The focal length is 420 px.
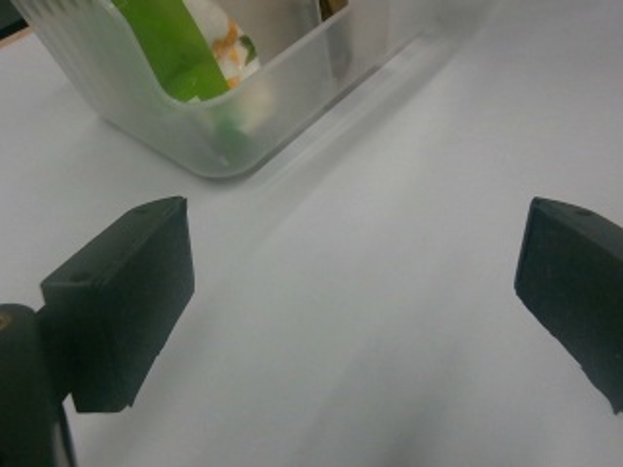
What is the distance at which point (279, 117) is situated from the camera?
204 mm

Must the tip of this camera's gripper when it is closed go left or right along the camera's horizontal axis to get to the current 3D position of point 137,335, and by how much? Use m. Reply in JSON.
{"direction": "left", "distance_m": 0.041}

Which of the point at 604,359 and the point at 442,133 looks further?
the point at 442,133

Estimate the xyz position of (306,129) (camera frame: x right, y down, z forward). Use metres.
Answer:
(-0.002, -0.058, 0.234)

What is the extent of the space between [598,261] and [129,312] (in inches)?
3.43

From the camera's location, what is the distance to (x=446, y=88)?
0.245 meters

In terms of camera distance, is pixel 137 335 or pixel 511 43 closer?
pixel 137 335

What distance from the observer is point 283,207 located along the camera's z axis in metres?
0.200

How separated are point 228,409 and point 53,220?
136mm

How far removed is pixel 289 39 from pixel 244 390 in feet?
0.530

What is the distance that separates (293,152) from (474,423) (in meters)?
0.150

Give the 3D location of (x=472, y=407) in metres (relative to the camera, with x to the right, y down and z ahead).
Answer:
(0.052, 0.057, 0.135)

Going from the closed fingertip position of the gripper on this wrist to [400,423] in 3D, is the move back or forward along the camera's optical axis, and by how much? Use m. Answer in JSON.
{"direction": "forward", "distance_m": 0.027}

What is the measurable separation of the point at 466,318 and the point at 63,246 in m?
0.180

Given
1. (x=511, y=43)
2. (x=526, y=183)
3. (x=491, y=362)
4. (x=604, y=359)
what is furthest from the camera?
(x=511, y=43)

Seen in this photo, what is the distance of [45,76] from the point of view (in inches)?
12.05

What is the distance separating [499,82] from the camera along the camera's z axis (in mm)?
243

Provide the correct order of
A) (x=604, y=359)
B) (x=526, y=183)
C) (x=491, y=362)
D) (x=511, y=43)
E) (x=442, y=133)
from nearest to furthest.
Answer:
(x=604, y=359) < (x=491, y=362) < (x=526, y=183) < (x=442, y=133) < (x=511, y=43)

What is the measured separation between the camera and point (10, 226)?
212 mm

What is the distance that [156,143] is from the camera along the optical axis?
0.713ft

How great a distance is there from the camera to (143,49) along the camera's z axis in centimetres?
16.0

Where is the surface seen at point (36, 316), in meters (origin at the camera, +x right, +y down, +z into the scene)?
(-0.045, 0.013, 0.070)

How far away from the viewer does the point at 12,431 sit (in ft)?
0.163

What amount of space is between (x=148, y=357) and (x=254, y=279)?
0.092m

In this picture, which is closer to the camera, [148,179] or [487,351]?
[487,351]

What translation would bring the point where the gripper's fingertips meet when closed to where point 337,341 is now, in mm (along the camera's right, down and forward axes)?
(1, 44, 47)

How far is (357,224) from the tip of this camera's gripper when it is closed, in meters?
0.082
